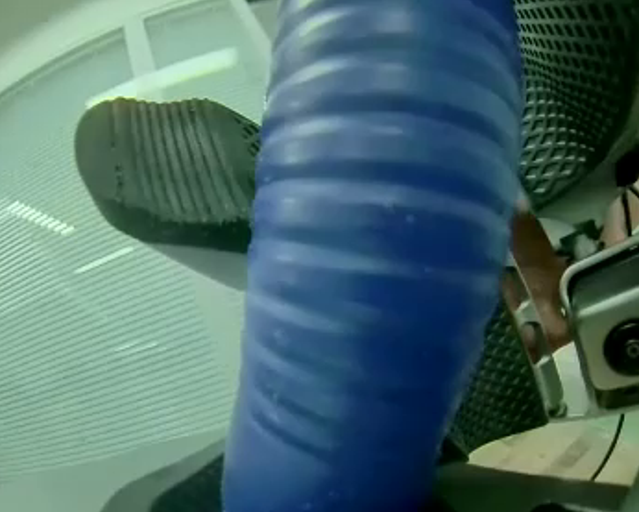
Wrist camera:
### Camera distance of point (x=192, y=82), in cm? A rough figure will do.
About 88 cm

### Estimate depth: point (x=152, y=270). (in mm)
About 733 mm

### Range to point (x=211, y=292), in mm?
About 753 mm

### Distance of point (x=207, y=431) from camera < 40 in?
Yep

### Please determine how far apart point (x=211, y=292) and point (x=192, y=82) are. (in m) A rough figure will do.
About 0.77 m

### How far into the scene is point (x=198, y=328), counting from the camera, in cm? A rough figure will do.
About 73 cm

